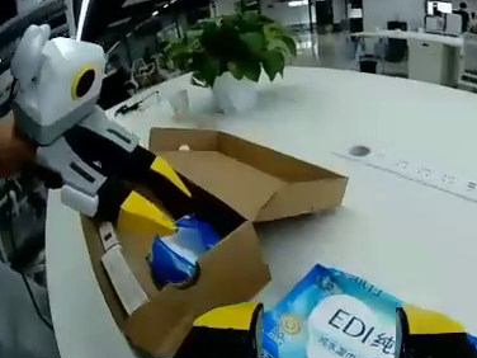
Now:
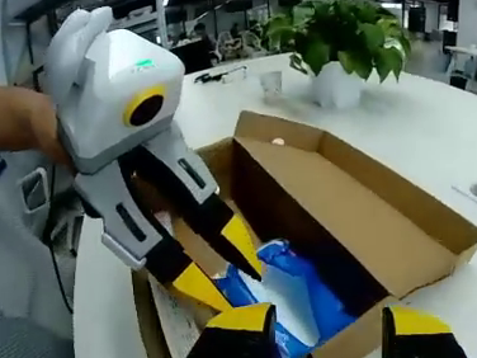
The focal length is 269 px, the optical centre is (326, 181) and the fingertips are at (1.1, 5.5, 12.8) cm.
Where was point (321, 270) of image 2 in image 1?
[215, 226]
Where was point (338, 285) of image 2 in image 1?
[223, 230]
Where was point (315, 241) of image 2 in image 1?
[212, 210]
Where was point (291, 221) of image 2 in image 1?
[193, 199]
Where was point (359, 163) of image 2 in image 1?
[248, 150]
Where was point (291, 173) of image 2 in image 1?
[195, 169]
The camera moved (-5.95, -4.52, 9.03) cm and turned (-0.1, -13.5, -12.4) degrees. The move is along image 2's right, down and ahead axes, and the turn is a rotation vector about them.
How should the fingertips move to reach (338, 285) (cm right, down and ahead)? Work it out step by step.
Match in image 1: (223, 230)
Lens distortion: small
Without the rotation = (223, 230) rotated by (0.1, 13.5, 12.4) degrees = (283, 211)
Parallax in y = 211 − 285 = -74 px
Pixels from centre = 211 − 181 = 30 px
Depth = (focal length × move down − pixels from centre × move ahead) ÷ parallax = (269 × (-4.52) − 30 × 9.03) ÷ (-74) = (-1215.88 − 270.9) ÷ (-74) = -1486.78 ÷ (-74) = 20.1 cm
Right of the camera ≈ 0.9 cm
Down from the camera ≈ 8.2 cm
From the fingertips = (right, down, depth) − fingertips = (0.9, 8.2, 20.1) − (1.1, 5.5, 12.8) = (-0.2, 2.7, 7.3) cm
Would the fingertips close on that exact spot? no
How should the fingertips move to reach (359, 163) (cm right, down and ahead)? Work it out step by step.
Match in image 1: (248, 150)
Lens distortion: too large to triangulate
Estimated depth ≈ 37.5 cm
Right of the camera = (x − centre x) × depth ÷ focal length = (359 − 326) × 37.5 ÷ 269 = 4.6 cm
Down from the camera = (y − centre y) × depth ÷ focal length = (163 − 181) × 37.5 ÷ 269 = -2.5 cm
From the fingertips = (right, down, depth) − fingertips = (4.6, -2.5, 37.5) − (1.1, 5.5, 12.8) = (3.5, -8.0, 24.7) cm
Would the fingertips close on that exact spot? no
